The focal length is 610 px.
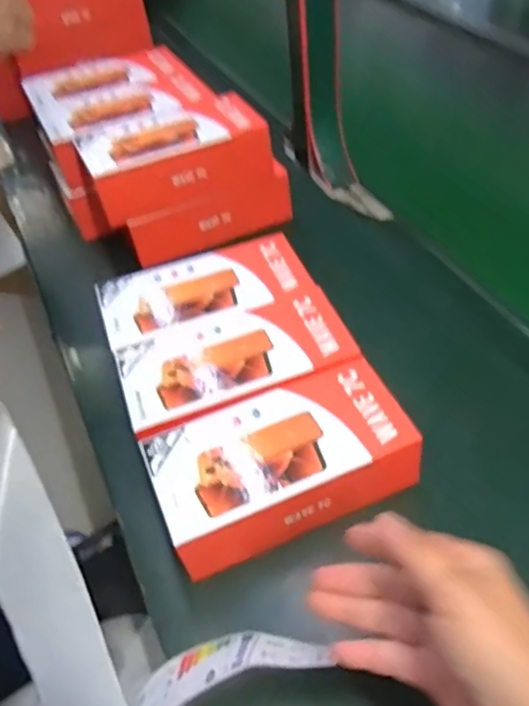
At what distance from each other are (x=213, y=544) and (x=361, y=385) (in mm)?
158

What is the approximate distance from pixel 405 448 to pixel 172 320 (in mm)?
232

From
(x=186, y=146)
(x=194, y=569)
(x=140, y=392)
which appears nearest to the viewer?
(x=194, y=569)

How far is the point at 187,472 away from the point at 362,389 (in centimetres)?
14.0

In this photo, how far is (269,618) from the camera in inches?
16.14

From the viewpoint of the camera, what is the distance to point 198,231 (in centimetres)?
69.0

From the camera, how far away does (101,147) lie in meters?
0.646

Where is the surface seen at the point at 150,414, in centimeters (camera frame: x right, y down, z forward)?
(-8.3, 4.8, 46.2)

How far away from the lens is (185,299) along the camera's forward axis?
551mm

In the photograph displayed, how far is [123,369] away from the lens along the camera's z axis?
0.501m

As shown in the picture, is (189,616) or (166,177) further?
(166,177)

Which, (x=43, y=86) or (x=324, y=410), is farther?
(x=43, y=86)

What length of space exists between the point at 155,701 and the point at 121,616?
349mm

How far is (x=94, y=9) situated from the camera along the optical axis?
0.869 meters

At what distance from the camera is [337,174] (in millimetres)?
769

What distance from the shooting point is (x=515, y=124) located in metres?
2.244

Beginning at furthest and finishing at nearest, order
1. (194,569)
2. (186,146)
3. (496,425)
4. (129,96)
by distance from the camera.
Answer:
(129,96)
(186,146)
(496,425)
(194,569)

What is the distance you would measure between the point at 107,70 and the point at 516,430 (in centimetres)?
62.4

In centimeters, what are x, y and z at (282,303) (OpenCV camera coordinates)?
(1.8, -4.0, 53.1)

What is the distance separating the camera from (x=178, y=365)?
49.4 cm

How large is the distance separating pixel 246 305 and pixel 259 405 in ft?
0.375

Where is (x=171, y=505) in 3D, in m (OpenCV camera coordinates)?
(-0.060, 0.101, 0.403)

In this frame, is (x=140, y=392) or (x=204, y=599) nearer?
(x=204, y=599)
